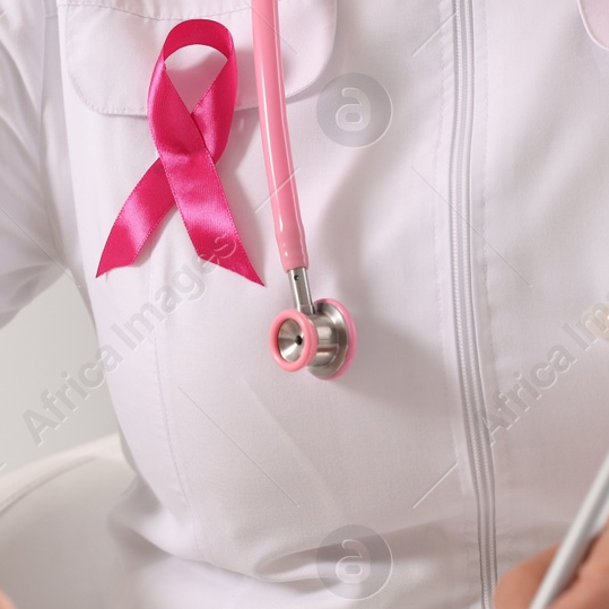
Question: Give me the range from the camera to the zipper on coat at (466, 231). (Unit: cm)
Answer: 89.2 centimeters

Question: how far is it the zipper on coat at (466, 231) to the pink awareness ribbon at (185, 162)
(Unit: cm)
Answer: 10.8 centimeters

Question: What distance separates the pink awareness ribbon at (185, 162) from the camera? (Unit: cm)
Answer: 91.4 centimeters

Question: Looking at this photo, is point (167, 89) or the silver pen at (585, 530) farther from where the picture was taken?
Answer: Point (167, 89)

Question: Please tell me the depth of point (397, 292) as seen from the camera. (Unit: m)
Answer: 0.897 meters

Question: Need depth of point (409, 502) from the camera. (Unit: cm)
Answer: 90.2 centimeters

